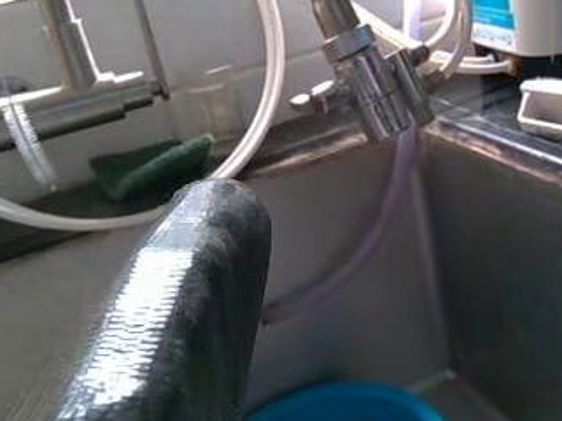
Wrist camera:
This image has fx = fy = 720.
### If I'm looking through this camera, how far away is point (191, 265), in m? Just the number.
0.074

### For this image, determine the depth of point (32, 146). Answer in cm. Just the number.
39.6

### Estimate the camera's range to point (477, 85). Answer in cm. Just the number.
45.8

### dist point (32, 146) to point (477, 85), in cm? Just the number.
27.7

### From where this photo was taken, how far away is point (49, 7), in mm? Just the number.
413

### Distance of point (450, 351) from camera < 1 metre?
Yes

